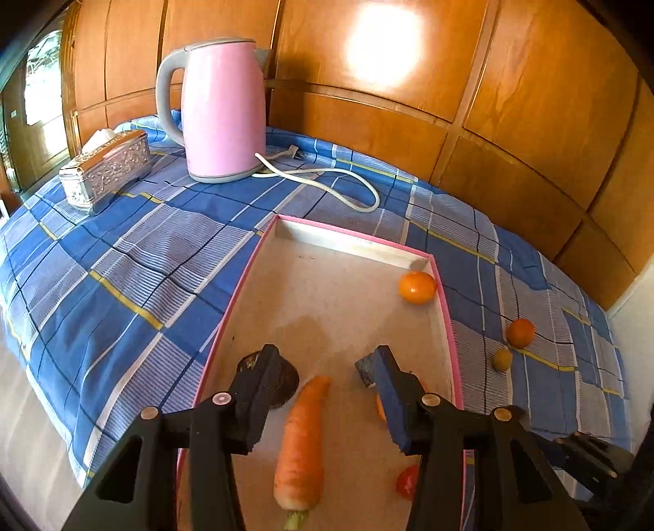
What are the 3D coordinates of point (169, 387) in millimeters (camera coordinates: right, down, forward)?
(-122, 80, 158)

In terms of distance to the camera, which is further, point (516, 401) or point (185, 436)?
point (516, 401)

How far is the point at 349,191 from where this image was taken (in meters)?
0.393

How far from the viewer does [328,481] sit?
135 millimetres

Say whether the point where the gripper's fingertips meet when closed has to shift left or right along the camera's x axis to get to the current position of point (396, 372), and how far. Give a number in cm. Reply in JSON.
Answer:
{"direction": "right", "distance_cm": 3.0}

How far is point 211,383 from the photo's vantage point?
0.151 metres

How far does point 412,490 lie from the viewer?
11.8 centimetres

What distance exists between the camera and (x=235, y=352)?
186 mm

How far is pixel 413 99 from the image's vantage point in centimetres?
34.8

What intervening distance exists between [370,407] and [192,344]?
0.154 metres

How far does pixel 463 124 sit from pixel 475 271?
282 millimetres

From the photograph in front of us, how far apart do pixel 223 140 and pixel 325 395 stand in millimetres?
365

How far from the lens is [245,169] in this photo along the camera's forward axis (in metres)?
0.366

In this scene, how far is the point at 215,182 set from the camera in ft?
1.168

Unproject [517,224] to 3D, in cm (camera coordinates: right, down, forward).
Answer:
(42.8, -13.4, 42.7)

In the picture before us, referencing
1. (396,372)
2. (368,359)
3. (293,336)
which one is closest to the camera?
(396,372)

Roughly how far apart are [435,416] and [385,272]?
22.0 centimetres

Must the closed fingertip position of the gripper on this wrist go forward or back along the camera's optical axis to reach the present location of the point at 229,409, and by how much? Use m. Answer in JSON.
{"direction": "back", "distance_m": 0.058}

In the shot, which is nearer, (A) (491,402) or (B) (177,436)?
(B) (177,436)

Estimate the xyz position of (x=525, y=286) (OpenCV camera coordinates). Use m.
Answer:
(0.351, 0.003, 0.336)

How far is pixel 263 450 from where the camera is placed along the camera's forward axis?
5.61 inches

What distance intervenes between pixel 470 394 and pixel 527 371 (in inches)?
4.68

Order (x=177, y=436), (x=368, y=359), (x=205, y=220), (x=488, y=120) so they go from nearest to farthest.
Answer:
(x=177, y=436) < (x=368, y=359) < (x=205, y=220) < (x=488, y=120)

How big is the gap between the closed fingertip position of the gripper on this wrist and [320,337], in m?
0.082

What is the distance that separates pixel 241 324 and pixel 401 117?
17.71 inches

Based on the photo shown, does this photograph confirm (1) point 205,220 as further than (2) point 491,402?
Yes

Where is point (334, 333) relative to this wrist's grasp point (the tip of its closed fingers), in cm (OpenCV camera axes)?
(0.8, 0.8, 8.6)
